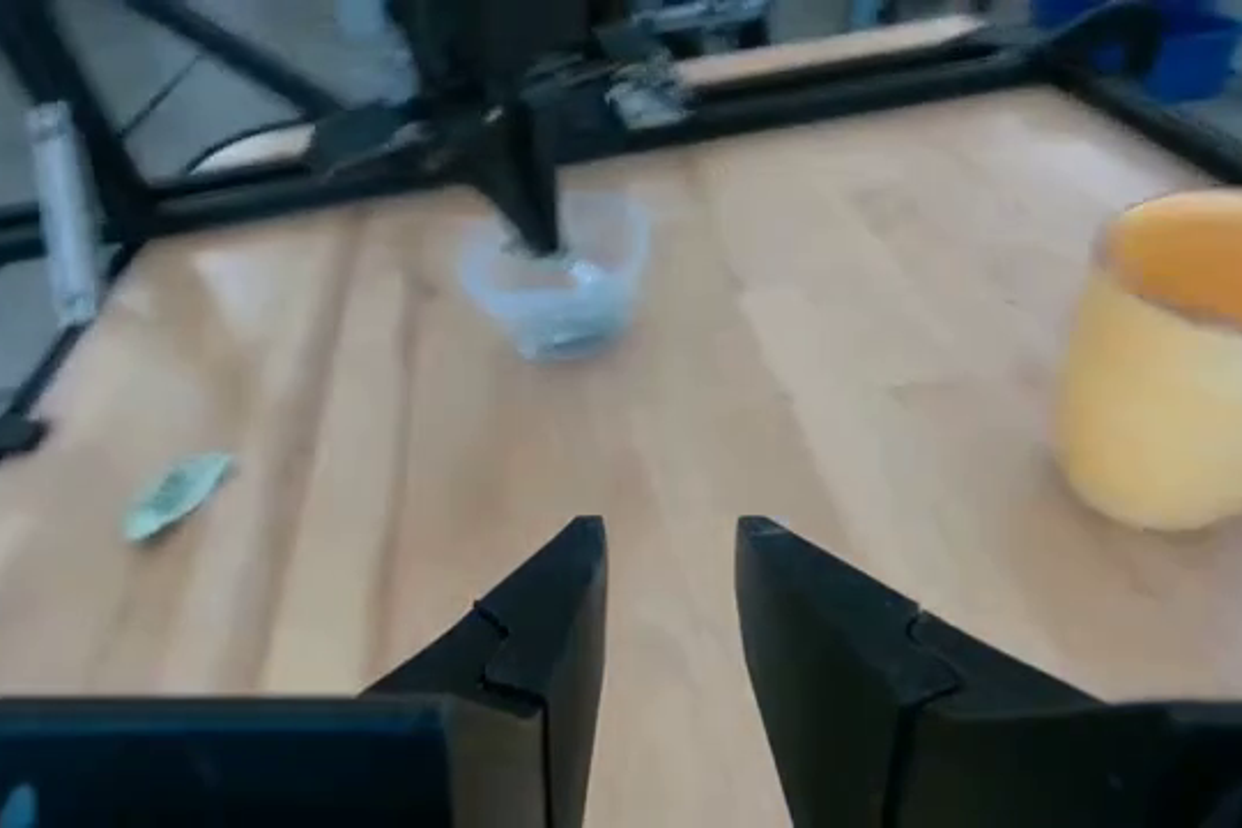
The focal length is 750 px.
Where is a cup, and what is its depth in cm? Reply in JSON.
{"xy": [1192, 410], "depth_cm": 23.0}
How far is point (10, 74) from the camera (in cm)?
49.1
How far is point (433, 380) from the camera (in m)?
0.40
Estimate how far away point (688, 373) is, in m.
0.38
